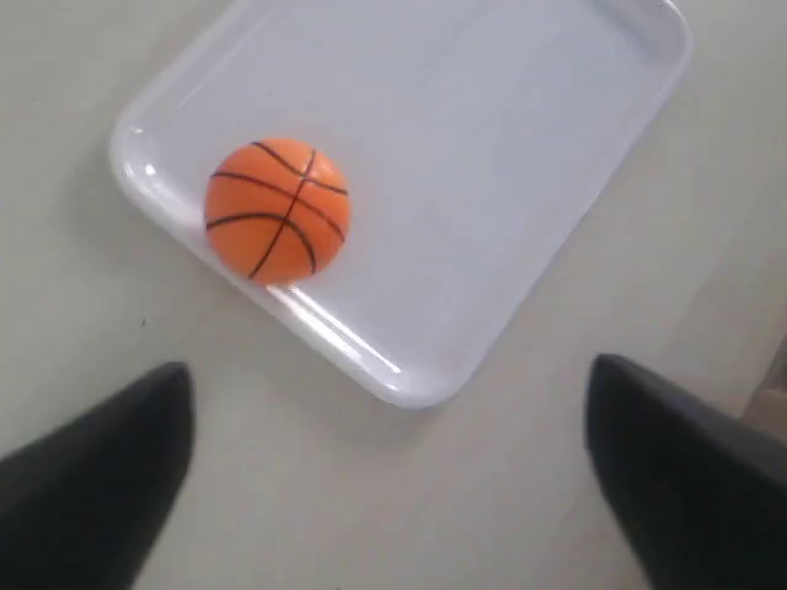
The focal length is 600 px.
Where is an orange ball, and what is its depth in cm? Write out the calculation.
Pixel: (277, 210)
Endpoints: (277, 138), (277, 285)
Size in pixels = 285 - 138 = 147 px
Physical size: about 6.1 cm
Depth = focal length * physical size / size in pixels = 600 * 6.1 / 147 = 24.9 cm
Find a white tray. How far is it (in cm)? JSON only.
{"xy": [517, 148], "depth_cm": 30.7}
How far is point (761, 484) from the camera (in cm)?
7.2
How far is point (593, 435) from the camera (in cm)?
12.0
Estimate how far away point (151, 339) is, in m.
0.27
